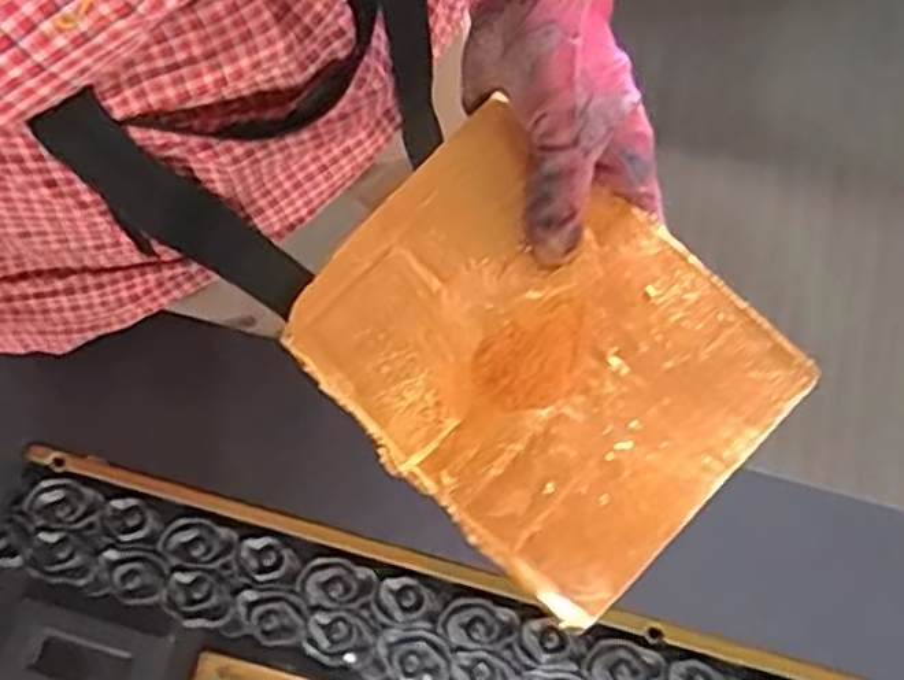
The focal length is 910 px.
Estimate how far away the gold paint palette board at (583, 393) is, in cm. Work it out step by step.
Opposite edges: (369, 214), (696, 513)
Actual span ≈ 17.6 cm
Span in pixels = √((696 - 369)² + (513 - 214)²) = 443 px
Distance = focal length × actual span / span in pixels = 910 × 17.6 / 443 = 36.2 cm
